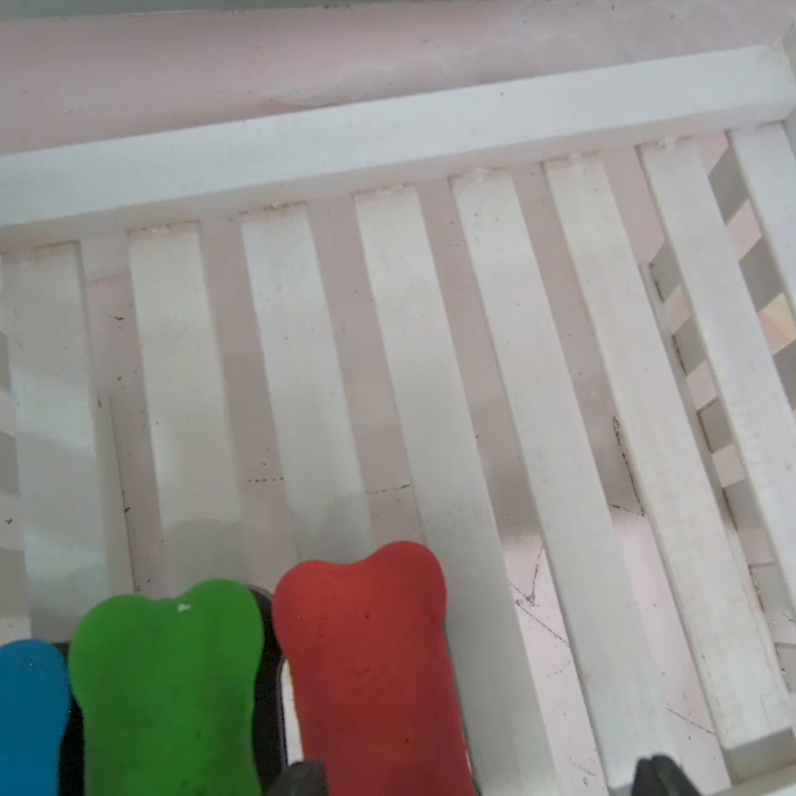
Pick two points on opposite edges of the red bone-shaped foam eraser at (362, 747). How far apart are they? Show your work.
Physical size ≈ 3.2 cm
Opposite edges: (305, 756), (462, 733)
Apparent size = √((462 - 305)² + (756 - 733)²) = 159 px
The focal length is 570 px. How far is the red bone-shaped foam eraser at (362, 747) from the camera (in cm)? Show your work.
Depth = focal length × physical size / apparent size = 570 × 3.2 / 159 = 11.5 cm
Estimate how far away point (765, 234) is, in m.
0.18
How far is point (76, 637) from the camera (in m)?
0.11
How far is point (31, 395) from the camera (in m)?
0.14
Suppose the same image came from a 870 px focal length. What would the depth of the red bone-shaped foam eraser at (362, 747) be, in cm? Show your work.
Depth = focal length × physical size / apparent size = 870 × 3.2 / 159 = 17.5 cm
